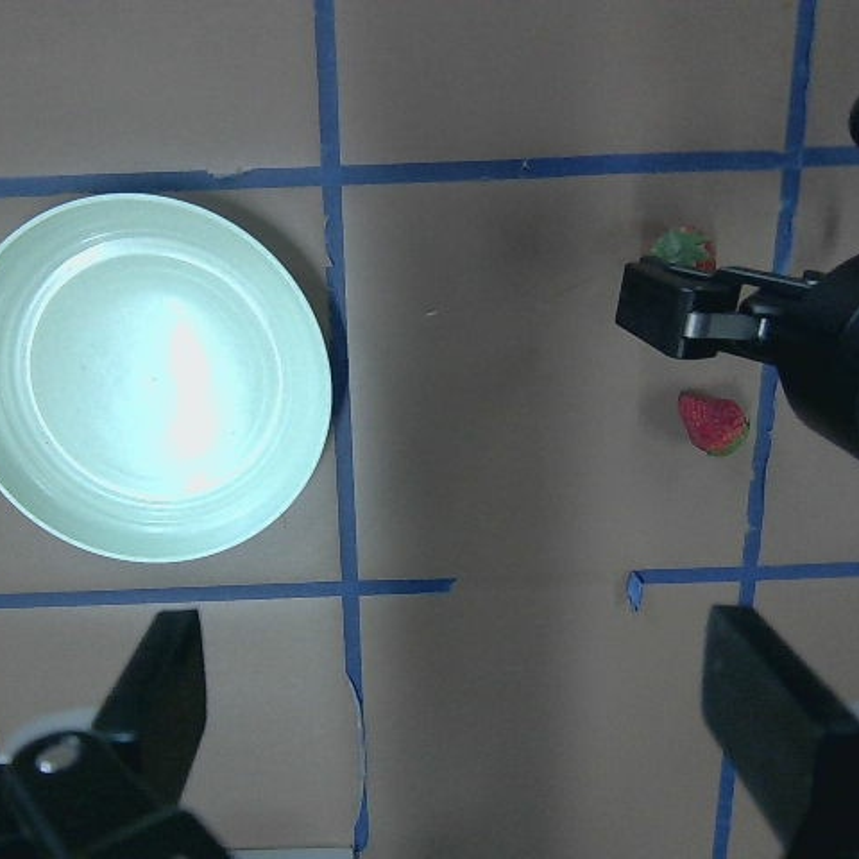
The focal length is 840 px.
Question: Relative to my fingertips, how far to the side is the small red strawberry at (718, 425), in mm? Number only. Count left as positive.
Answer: -157

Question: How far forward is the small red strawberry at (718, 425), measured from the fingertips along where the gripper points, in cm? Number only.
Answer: 30

